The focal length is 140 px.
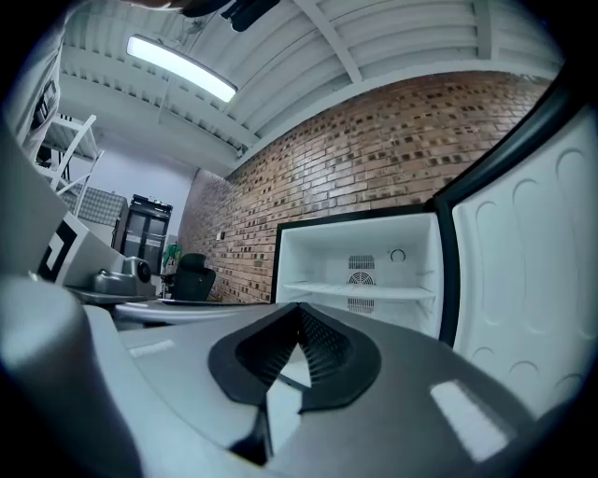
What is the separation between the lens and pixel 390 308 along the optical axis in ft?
1.19

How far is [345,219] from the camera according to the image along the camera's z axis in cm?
30.7

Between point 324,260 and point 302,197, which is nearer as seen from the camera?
point 324,260

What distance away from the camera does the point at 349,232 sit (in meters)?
0.34

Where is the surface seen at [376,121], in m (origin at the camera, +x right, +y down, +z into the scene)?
(0.493, -0.737, 0.698)

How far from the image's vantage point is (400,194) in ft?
1.85

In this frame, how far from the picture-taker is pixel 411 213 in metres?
0.23

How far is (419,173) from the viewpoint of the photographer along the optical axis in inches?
20.43

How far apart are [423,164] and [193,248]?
344.7cm

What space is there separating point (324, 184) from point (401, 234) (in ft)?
2.09

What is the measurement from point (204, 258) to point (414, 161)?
162.8 cm

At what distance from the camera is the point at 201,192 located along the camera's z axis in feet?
10.46

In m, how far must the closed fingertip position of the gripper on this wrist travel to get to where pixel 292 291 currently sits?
0.32

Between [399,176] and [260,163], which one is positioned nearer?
[399,176]

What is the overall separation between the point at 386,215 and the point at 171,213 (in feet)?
19.07

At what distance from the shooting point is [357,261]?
458 millimetres

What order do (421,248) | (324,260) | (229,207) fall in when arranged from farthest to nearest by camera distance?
(229,207), (324,260), (421,248)

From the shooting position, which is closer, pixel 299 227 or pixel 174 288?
pixel 299 227

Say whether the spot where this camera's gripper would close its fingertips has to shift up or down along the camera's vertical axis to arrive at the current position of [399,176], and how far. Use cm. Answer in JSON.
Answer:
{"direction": "up", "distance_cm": 34.0}

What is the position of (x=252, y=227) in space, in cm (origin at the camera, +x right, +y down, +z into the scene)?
(-42.6, -7.3, 123.2)

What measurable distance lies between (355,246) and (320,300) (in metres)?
0.24

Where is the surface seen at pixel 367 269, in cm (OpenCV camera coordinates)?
(22.4, 11.3, 43.3)

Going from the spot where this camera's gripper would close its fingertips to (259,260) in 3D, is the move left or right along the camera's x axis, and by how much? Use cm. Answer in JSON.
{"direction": "left", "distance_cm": 31.1}

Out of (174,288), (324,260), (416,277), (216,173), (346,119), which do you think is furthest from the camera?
(216,173)

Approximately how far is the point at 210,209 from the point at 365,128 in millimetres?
2493

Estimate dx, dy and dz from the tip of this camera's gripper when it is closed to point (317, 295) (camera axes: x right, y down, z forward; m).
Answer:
(0.073, 0.176, 0.402)

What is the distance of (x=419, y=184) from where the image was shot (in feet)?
1.69
